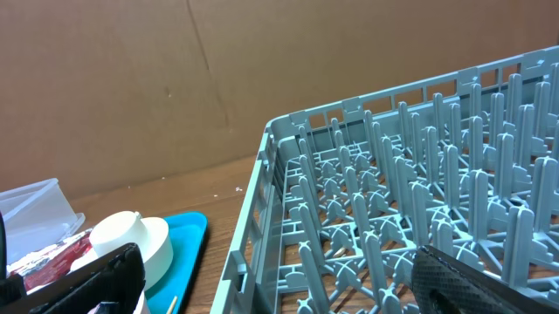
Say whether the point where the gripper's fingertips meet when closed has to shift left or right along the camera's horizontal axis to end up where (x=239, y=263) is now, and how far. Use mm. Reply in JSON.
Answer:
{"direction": "left", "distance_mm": 29}

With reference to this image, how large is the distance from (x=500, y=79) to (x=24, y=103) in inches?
36.76

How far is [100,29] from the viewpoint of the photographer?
551mm

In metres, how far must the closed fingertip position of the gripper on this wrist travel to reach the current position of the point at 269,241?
0.229

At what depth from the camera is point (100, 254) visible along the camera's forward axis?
35.5cm

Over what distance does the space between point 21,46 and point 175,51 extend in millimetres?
318

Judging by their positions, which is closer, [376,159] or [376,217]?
[376,217]

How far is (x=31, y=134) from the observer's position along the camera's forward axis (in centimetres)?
66.4

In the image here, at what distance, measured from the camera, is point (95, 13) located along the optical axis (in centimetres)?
53.8

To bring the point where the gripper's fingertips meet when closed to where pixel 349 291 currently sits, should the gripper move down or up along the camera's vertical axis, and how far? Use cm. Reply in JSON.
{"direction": "down", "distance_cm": 10.2}

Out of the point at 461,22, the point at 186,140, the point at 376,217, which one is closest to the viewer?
the point at 376,217

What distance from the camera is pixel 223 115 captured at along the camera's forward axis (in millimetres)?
623

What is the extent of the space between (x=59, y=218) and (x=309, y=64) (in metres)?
0.584

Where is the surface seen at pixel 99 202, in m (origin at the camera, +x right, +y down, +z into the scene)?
(-0.428, 0.113, 0.677)

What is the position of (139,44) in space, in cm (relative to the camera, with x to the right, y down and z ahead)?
(-27.4, -22.3, 56.0)

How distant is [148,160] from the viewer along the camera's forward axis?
0.682m

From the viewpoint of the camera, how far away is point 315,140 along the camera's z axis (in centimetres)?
51.7

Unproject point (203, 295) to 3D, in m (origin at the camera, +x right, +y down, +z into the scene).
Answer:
(-0.086, 0.165, 0.333)

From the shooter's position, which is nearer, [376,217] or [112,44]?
[376,217]

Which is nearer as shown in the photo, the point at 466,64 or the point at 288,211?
the point at 288,211

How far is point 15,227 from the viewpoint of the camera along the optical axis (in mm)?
469

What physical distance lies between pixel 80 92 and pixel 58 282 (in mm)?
684

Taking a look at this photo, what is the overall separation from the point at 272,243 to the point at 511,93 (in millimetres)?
414

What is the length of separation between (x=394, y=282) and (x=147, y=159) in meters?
0.605

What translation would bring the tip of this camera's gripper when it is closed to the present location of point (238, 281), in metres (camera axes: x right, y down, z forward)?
(-0.029, 0.063, 0.124)

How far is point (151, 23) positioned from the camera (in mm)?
542

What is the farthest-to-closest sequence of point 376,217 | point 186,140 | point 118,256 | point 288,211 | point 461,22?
1. point 186,140
2. point 461,22
3. point 288,211
4. point 376,217
5. point 118,256
